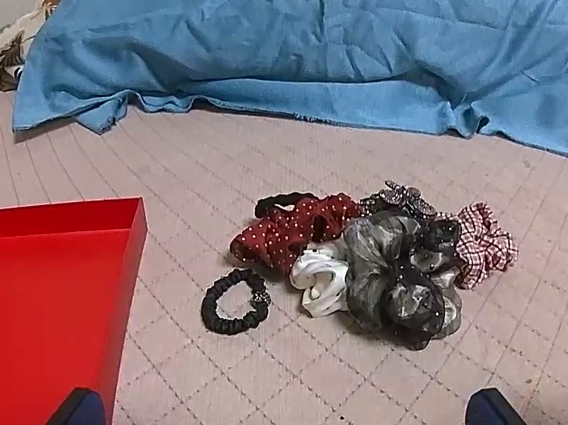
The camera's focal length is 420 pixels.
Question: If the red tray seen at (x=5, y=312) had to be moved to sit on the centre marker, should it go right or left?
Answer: right

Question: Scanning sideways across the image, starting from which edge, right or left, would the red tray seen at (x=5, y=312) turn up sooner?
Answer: left

